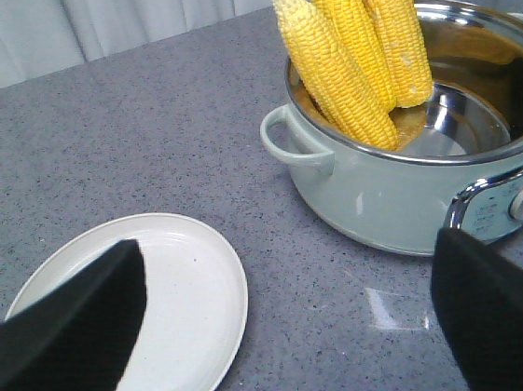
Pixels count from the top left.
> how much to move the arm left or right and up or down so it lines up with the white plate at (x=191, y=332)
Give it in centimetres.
7.7 cm left; 20.6 cm down
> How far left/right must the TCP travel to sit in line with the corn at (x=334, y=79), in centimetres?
4.1 cm right
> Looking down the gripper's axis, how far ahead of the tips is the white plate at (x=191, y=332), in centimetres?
19.3 cm
